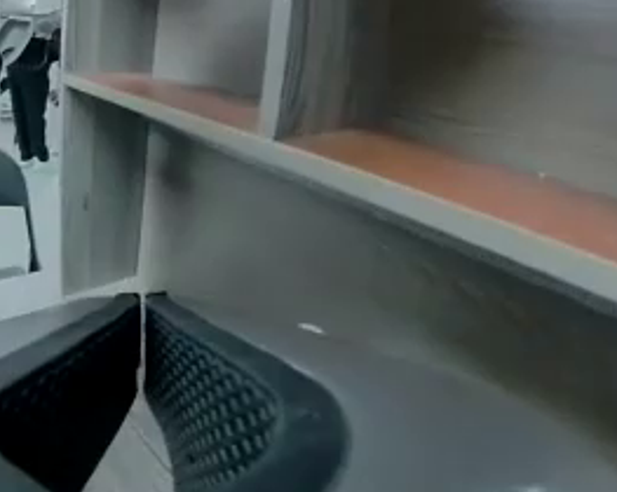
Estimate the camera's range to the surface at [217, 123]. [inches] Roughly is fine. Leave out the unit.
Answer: 8
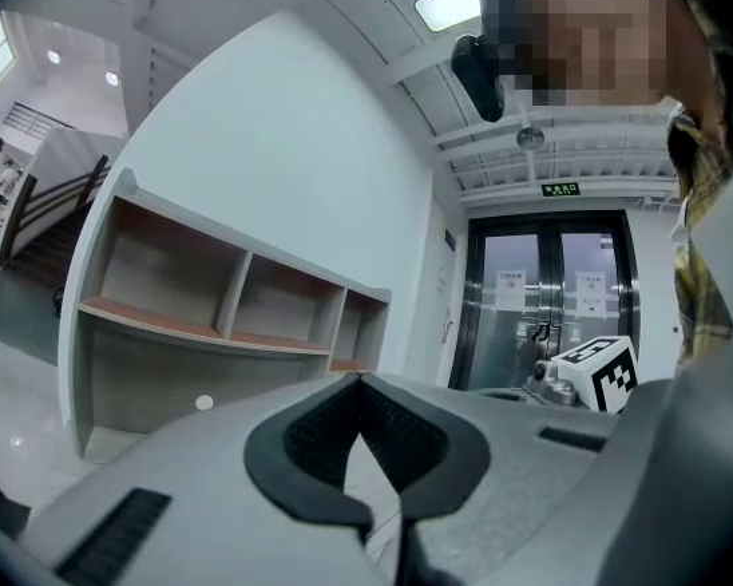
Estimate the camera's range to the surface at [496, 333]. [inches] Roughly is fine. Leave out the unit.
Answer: 80
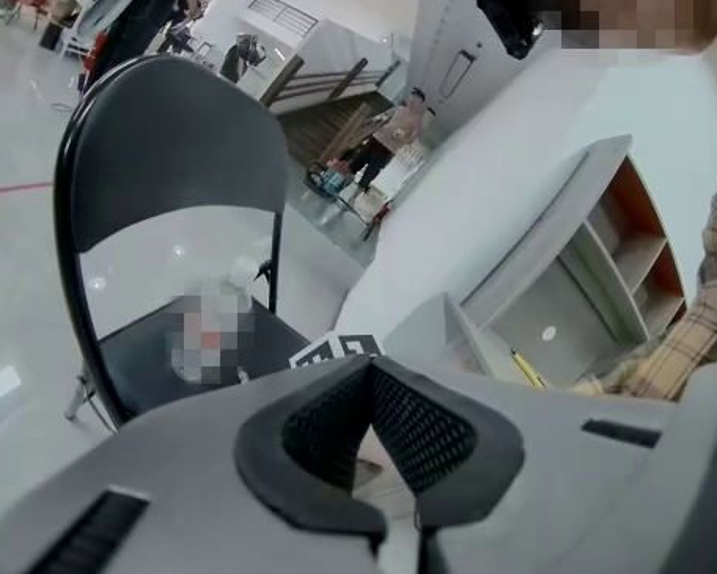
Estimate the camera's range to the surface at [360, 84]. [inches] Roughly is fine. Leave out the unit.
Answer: 148
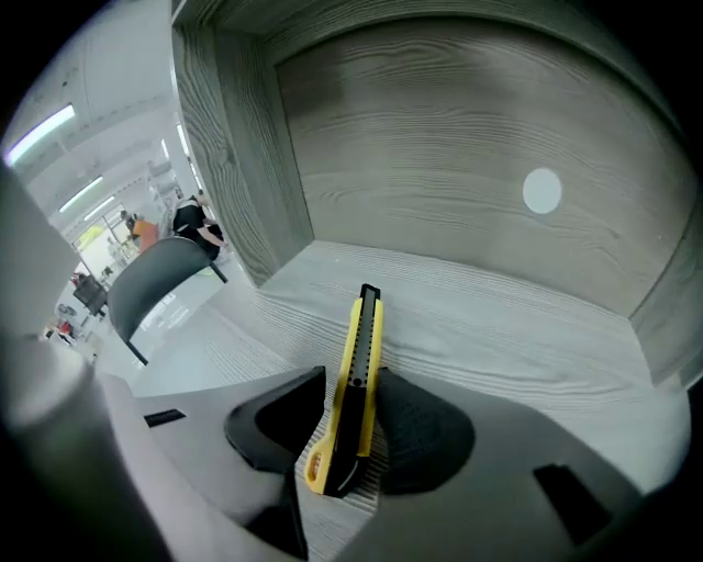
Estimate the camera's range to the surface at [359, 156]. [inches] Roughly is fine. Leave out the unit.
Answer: 6
